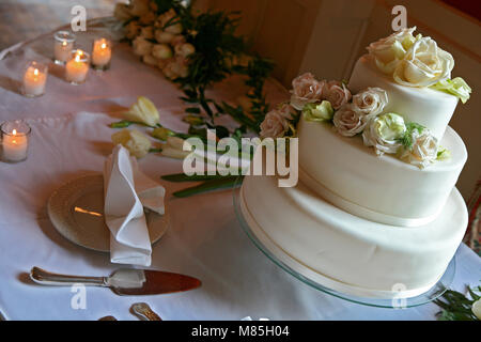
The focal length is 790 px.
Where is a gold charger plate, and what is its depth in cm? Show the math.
Pixel: (90, 214)
Edge pixels: (48, 202), (164, 233)
Size in the image = √((164 - 48)² + (233 - 202)²) = 120 px
Real size ≈ 19.0 cm
Distance = focal length × real size / size in the image = 790 × 19.0 / 120 = 125.1 cm
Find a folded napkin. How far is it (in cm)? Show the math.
Pixel: (129, 207)
Edge pixels: (124, 148), (134, 264)
Size in the image = √((134 - 124)² + (264 - 148)²) = 116 px
Real size ≈ 18.3 cm
Distance = focal length × real size / size in the image = 790 × 18.3 / 116 = 124.6 cm
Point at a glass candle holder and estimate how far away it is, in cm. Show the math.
Pixel: (34, 79)
Edge pixels: (30, 96), (39, 63)
Size in the image = √((39 - 30)² + (96 - 63)²) = 34 px
Real size ≈ 6.8 cm
Distance = focal length × real size / size in the image = 790 × 6.8 / 34 = 158.0 cm
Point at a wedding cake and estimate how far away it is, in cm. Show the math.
Pixel: (369, 173)
Edge pixels: (332, 289), (414, 28)
Size in the image = √((414 - 332)² + (289 - 28)²) = 274 px
Real size ≈ 39.9 cm
Distance = focal length × real size / size in the image = 790 × 39.9 / 274 = 115.0 cm
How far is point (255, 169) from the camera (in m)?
1.238
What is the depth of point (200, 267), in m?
1.241
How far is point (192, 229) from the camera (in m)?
1.312
